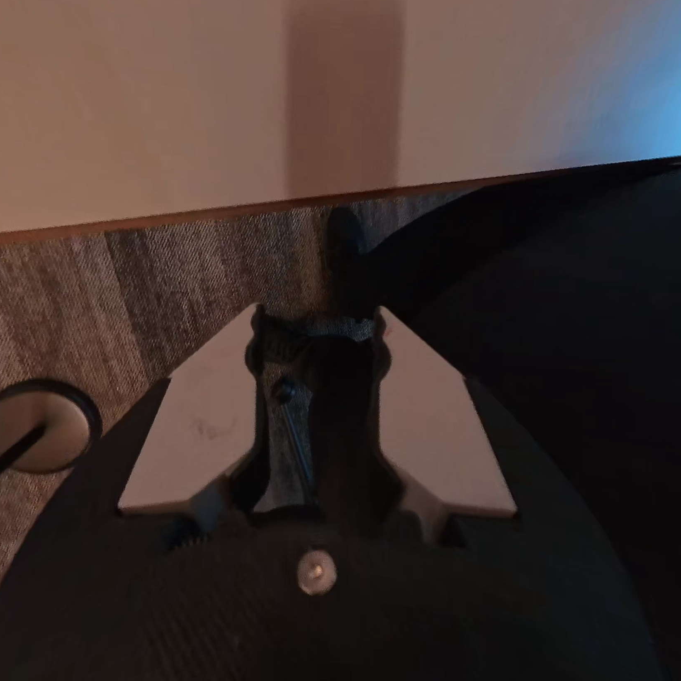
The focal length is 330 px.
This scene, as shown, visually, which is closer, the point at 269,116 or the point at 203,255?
the point at 269,116

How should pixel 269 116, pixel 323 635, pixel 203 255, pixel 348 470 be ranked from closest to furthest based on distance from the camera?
pixel 323 635 < pixel 269 116 < pixel 348 470 < pixel 203 255

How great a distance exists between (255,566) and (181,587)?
11 mm

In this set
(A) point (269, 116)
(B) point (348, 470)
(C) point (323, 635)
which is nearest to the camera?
(C) point (323, 635)

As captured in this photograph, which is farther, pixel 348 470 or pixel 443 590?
pixel 348 470

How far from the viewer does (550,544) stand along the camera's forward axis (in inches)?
2.34

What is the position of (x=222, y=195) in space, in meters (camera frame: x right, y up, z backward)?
(-0.051, 0.063, -0.142)

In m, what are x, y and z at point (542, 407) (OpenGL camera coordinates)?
(0.099, -0.033, -0.172)

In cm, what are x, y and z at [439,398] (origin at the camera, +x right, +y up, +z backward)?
(2.5, -1.5, -8.8)

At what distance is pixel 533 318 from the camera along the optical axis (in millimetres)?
181

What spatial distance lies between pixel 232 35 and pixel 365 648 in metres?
0.189

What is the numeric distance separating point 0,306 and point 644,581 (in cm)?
106.2

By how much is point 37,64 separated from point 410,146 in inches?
5.95

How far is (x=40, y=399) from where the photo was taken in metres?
0.743

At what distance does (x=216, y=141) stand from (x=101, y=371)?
882mm

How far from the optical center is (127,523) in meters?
0.058

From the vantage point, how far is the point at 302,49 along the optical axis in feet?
0.457

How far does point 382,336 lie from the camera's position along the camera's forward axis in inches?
4.36

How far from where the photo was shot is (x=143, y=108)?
125 millimetres

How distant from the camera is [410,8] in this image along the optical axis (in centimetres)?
15.0

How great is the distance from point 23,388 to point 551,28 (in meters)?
1.048

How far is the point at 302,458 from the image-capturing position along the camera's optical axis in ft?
3.128

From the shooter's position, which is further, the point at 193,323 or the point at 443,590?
the point at 193,323
